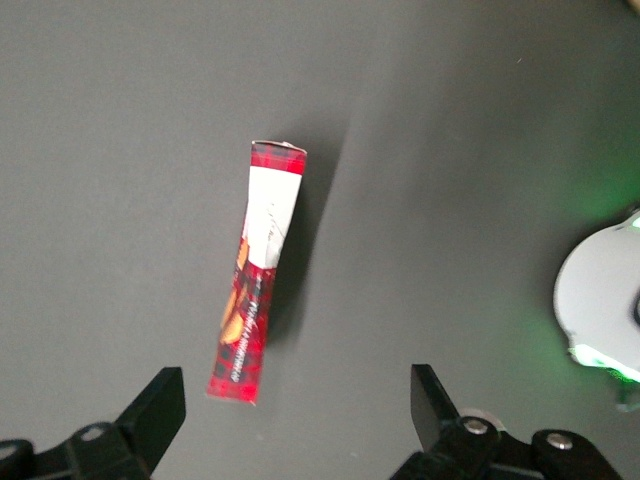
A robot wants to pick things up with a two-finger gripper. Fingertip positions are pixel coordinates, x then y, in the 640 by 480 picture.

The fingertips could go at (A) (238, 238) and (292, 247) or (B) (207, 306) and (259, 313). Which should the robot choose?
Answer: A

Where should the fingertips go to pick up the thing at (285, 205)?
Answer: [[234, 266], [287, 276]]

